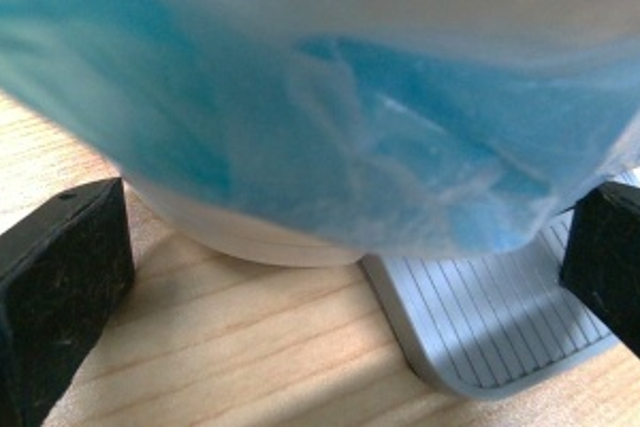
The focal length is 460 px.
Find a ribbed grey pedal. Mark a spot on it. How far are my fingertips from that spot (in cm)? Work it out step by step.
Where the fingertips would meet: pixel (338, 201), depth ~ 11.4 cm
Ribbed grey pedal: pixel (496, 329), depth ~ 9.4 cm
Ahead = object depth - fingertip depth = 9.4 - 11.4 = -2.0 cm
Right of the fingertips ~ 3.1 cm
Down from the fingertips ~ 2.5 cm
Straight-line distance = sqrt(ahead**2 + right**2 + down**2) = sqrt((-2.0)**2 + 3.1**2 + 2.5**2) = 4.5 cm
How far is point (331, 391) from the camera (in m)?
0.092
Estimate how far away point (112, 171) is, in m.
0.109
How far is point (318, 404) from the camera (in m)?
0.090
